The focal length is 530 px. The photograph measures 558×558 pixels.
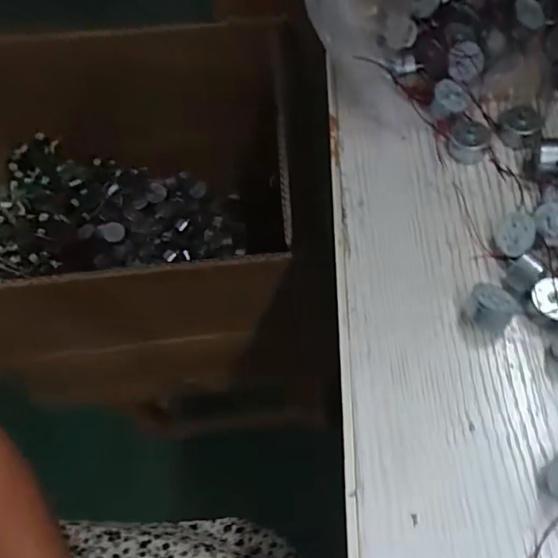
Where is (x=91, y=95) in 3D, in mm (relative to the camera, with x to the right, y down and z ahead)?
(-185, -185, 621)

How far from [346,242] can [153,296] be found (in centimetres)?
23.7

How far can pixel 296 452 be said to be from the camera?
88.1 cm

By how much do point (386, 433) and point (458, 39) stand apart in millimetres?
247

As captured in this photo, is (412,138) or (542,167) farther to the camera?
(412,138)

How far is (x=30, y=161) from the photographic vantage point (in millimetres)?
639

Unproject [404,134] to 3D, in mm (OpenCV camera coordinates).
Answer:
(82, -90, 334)

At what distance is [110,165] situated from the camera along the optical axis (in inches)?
24.72

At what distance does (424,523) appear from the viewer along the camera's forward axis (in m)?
0.214

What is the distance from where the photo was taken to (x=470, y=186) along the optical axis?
12.17 inches

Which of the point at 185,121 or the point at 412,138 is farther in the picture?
the point at 185,121

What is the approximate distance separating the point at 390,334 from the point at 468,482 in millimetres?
84

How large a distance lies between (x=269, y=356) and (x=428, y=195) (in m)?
0.268

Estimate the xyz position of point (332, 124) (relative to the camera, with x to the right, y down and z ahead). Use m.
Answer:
(0.037, -0.096, 0.342)

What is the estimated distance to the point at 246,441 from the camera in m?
0.890

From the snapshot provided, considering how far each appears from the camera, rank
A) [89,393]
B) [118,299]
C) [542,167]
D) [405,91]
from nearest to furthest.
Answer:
1. [542,167]
2. [405,91]
3. [118,299]
4. [89,393]

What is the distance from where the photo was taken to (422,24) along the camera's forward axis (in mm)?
336

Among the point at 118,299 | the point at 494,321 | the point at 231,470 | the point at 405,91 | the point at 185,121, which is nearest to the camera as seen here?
the point at 494,321

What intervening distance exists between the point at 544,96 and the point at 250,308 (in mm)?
288

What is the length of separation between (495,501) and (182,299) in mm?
331

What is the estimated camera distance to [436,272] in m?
0.279

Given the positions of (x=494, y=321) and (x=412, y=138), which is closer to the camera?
(x=494, y=321)

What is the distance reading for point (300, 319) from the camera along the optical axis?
0.482 meters
